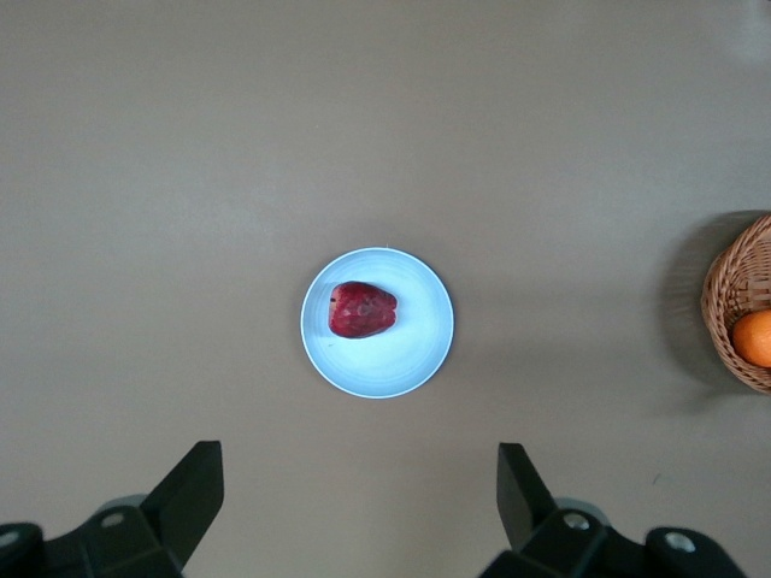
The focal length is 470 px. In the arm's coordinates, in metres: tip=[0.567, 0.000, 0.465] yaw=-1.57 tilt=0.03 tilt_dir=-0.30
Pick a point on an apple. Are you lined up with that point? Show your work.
Apple: pixel (363, 308)
Going straight down, the gripper lands at: (378, 324)
Gap right in the picture ~ -0.019 m
Gap up in the picture ~ 0.021 m
Picture right, in the arm's axes = (cos(yaw), sin(yaw)) = (cos(-1.57), sin(-1.57)) = (0.001, -1.000)
Picture up, in the arm's axes = (-sin(yaw), cos(yaw)) = (1.000, 0.001)
Move = gap right * picture right + gap up * picture up = -0.019 * (0.001, -1.000) + 0.021 * (1.000, 0.001) = (0.021, 0.019) m
Goal = tip + move = (0.567, 0.000) + (0.021, 0.019) = (0.588, 0.019) m
Distance to move = sqrt(0.021**2 + 0.019**2) = 0.028 m
Lined up (within 0.02 m)? 0.028 >= 0.02, so no
